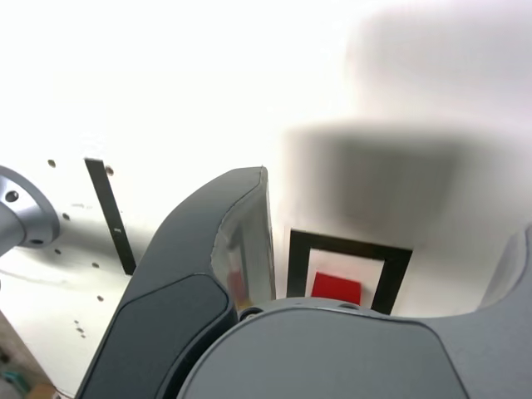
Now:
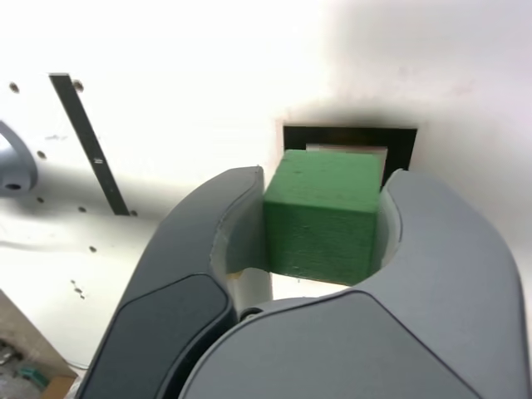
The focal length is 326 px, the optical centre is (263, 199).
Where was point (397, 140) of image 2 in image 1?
[393, 257]
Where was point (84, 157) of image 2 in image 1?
[105, 224]
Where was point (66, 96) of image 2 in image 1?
[97, 176]
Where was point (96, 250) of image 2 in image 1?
[103, 299]
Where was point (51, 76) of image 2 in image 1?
[86, 160]
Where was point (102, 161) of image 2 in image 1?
[121, 231]
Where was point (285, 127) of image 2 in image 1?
[292, 232]
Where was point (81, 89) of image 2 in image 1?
[111, 173]
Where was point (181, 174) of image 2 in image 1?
hidden
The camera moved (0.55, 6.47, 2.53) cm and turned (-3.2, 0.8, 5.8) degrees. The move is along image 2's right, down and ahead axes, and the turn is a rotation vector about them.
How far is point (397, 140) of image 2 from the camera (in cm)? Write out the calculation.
Same point in image 1: (393, 257)
Lens distortion: small
With the camera's turn undone = (393, 257) rotated by (3.2, -0.8, -5.8) degrees = (391, 225)
Parallax in y = 225 - 140 = 85 px
Pixels from centre = 225 - 199 = 26 px
Depth = (focal length * move down - pixels from centre * move ahead) / parallax = (326 * 6.47 - 26 * 2.53) / 85 = (2109.22 - 65.78) / 85 = 2043.44 / 85 = 24.0 cm
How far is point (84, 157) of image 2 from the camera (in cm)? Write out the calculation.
Same point in image 1: (105, 224)
Lens distortion: small
With the camera's turn undone = (105, 224) rotated by (3.2, -0.8, -5.8) degrees = (102, 222)
Parallax in y = 222 - 157 = 65 px
Pixels from centre = 222 - 199 = 23 px
Depth = (focal length * move down - pixels from centre * move ahead) / parallax = (326 * 6.47 - 23 * 2.53) / 65 = (2109.22 - 58.19) / 65 = 2051.03 / 65 = 31.6 cm
